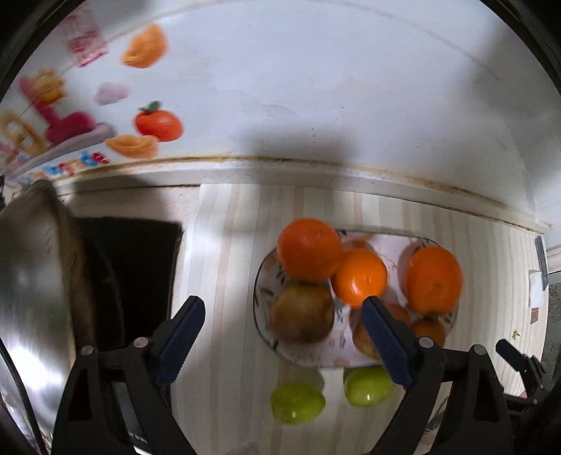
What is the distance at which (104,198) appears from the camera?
0.928 feet

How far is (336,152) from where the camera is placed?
8.93 inches

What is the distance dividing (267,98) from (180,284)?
233mm

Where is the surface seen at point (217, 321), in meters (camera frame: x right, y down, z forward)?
(-0.078, 0.101, 0.238)

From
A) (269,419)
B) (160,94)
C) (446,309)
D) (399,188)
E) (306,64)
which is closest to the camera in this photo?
(306,64)

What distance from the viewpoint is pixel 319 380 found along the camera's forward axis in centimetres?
22.0

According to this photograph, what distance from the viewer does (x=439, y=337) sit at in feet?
0.56

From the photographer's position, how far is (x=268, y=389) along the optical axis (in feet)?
0.71

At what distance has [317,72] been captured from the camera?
126 millimetres

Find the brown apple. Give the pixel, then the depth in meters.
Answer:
[301,317], 0.181 meters

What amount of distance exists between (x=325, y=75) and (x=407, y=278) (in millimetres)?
220

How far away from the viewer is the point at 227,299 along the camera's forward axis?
24.5cm

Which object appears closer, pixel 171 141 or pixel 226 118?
pixel 226 118

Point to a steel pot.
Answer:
(31, 280)

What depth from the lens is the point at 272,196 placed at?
27.9cm

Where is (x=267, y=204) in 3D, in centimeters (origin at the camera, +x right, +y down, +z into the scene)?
(-1.9, -4.3, 27.6)

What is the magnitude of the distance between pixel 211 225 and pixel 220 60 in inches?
7.79

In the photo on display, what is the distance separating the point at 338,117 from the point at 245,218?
16.5 centimetres

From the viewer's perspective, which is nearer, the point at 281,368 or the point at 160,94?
the point at 160,94
